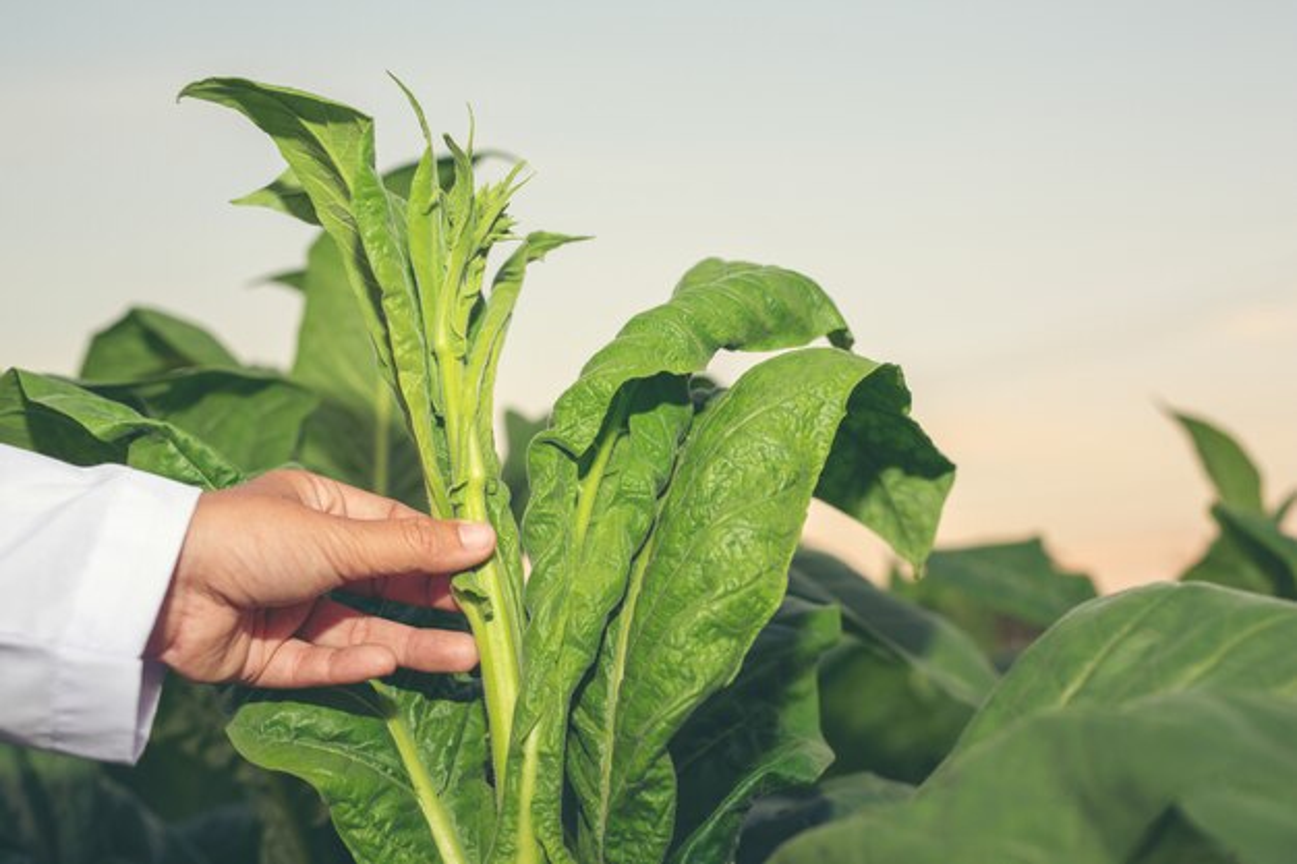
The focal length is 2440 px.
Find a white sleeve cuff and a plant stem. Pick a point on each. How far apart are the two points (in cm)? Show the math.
White sleeve cuff: at (121, 622), depth ~ 120.1 cm
Plant stem: at (492, 579), depth ~ 111.3 cm
Gap across the image ~ 19.0 cm
Depth gap = 120.1 - 111.3 = 8.8 cm
Straight-line distance = sqrt(gap across the image**2 + depth gap**2) = sqrt(19.0**2 + 8.8**2) = 20.9 cm
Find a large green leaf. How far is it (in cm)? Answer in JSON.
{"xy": [355, 233], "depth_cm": 115.1}
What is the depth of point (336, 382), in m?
1.663
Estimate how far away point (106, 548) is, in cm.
119.0
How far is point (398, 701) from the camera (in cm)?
118.2
